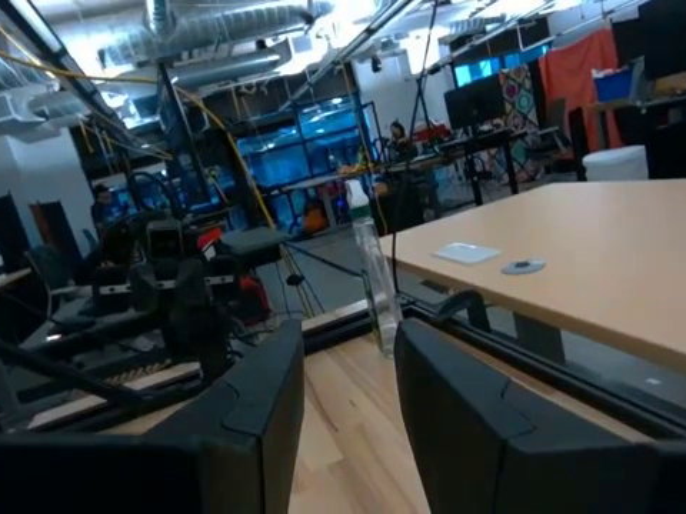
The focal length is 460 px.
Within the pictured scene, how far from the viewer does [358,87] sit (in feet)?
18.459

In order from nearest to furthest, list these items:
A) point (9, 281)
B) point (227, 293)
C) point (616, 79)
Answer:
point (227, 293), point (9, 281), point (616, 79)

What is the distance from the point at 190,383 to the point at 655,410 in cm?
63.2

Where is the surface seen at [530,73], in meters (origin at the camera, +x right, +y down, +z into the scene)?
(1.671, -1.646, 4.292)

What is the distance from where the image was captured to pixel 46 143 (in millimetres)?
4697

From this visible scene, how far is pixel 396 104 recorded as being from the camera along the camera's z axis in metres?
5.749

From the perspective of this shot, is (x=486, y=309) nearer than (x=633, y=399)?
No

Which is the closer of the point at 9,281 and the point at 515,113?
the point at 9,281

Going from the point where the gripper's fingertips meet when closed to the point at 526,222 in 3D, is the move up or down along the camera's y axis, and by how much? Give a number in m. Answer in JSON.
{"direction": "up", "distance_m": 0.107}

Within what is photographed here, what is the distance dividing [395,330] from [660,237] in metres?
0.521

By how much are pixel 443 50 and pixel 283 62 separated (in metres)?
1.875

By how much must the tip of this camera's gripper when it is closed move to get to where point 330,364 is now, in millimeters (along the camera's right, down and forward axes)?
(-23, 154, 635)

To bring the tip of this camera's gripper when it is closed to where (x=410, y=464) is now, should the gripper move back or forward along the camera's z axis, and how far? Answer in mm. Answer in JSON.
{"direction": "forward", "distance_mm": 367}

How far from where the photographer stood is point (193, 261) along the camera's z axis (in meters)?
0.606

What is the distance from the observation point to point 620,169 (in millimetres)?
3069

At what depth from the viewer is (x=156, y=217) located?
62.8 cm

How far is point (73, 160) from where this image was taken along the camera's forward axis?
4822 mm

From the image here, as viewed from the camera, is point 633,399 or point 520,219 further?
point 520,219

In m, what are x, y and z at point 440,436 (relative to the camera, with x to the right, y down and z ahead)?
(0.017, 0.031, 0.082)

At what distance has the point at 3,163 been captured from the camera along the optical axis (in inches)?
178.60

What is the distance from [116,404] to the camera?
71.7 centimetres

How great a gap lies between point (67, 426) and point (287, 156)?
5.118 m

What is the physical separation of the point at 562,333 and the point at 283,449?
701mm

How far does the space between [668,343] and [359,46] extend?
18.487 ft

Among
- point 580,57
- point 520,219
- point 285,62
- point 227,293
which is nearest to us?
point 227,293

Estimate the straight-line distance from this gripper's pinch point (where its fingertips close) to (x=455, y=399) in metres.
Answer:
0.039

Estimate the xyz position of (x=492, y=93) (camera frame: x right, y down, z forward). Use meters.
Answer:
(1.275, -1.411, 4.109)
